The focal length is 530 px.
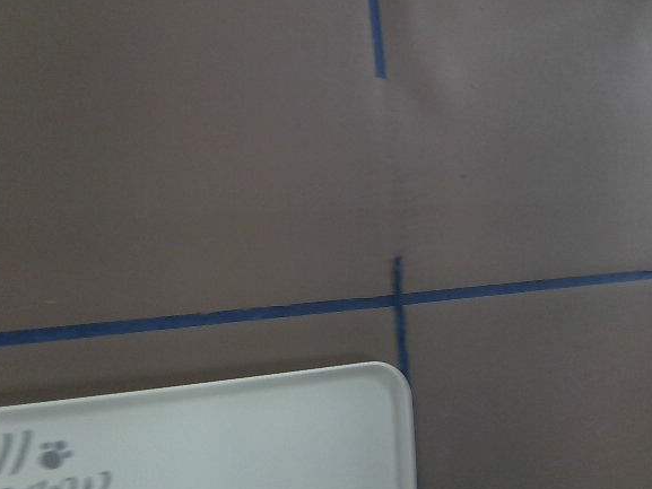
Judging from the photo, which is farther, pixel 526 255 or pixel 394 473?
pixel 526 255

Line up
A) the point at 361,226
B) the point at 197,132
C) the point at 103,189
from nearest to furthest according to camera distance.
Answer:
the point at 103,189 < the point at 197,132 < the point at 361,226

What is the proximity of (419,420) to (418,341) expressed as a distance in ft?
0.220

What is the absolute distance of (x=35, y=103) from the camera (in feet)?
1.300

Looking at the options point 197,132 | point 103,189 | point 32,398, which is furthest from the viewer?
point 197,132

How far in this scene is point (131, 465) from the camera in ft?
1.242

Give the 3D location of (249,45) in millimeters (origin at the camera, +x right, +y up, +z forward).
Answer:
(-66, 172, 454)

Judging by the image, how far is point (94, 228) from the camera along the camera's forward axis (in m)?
0.396

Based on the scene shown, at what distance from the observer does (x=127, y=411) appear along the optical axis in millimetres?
382

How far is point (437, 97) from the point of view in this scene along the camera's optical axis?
1.658ft

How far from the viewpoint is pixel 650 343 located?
21.33 inches

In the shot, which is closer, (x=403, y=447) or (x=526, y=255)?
(x=403, y=447)

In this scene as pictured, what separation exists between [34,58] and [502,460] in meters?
0.513

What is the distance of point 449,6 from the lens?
524 mm

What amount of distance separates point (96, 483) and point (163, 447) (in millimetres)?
49

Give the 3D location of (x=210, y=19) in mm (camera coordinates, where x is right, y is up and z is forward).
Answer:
(-98, 191, 448)

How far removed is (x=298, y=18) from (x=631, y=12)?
0.401 meters

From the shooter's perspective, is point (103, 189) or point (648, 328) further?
point (648, 328)

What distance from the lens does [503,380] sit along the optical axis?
484 mm

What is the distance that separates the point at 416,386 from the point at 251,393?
0.473 feet

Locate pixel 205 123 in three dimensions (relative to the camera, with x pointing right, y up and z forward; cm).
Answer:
(-9.9, 10.0, 43.3)

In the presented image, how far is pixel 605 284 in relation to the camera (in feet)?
1.754

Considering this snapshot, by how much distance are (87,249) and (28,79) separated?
13.6 cm
